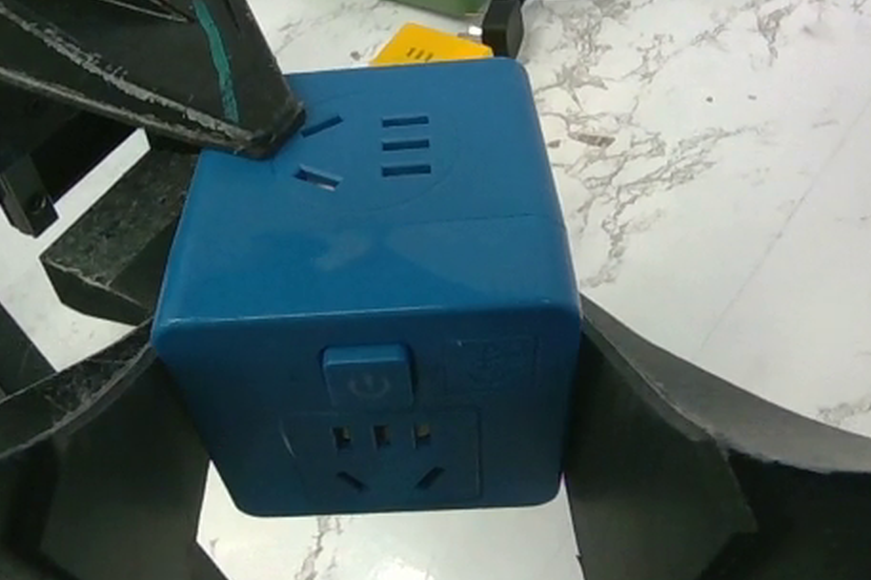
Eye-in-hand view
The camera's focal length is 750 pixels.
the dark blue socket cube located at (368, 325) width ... 57 mm.
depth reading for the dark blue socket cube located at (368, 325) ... 100 mm.
